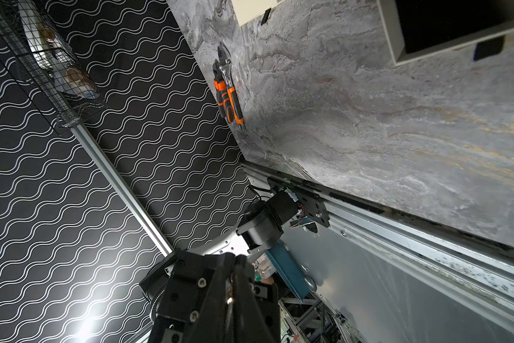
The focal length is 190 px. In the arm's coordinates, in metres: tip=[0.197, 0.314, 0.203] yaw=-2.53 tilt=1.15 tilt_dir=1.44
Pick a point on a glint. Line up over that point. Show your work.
Glint: at (229, 300)
Going straight down, the gripper lands at: (469, 91)
Error right in the image ≈ 0.002 m
Error up in the image ≈ 0.028 m, after correcting for the viewing angle (in raw pixels, the point is below the landing spot)
Image right, in the arm's axes = (cos(yaw), sin(yaw)) = (cos(-2.53), sin(-2.53)) = (-0.819, -0.574)
Image up, in the arm's axes = (-sin(yaw), cos(yaw)) = (0.574, -0.819)
Move = error right × image right + error up × image up = 0.002 × (-0.819, -0.574) + 0.028 × (0.574, -0.819) = (0.014, -0.024) m
New position = tip + move = (0.197, 0.314) + (0.014, -0.024) = (0.211, 0.290) m
Distance to move = √(0.014² + (-0.024)²) = 0.028 m
Lined up before the move (within 0.02 m)? 0.028 ≥ 0.02, so no
